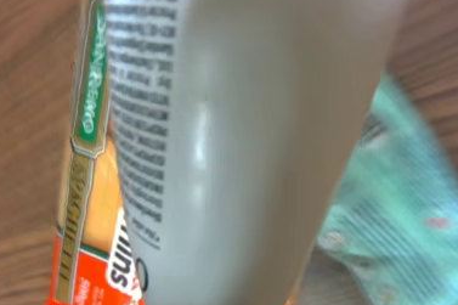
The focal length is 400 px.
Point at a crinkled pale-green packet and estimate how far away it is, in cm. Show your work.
Pixel: (430, 252)
Edges: (352, 271), (457, 176)
Apparent span = √((457 - 352)² + (271 - 176)²) = 142 px
Real span ≈ 6.6 cm
Distance = focal length · real span / apparent span = 400 · 6.6 / 142 = 18.6 cm
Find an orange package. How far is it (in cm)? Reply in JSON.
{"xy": [96, 300], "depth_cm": 21.8}
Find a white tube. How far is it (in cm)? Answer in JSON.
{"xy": [244, 85], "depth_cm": 6.2}
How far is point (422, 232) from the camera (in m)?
0.185
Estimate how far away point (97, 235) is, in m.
0.209
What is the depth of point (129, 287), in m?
0.210
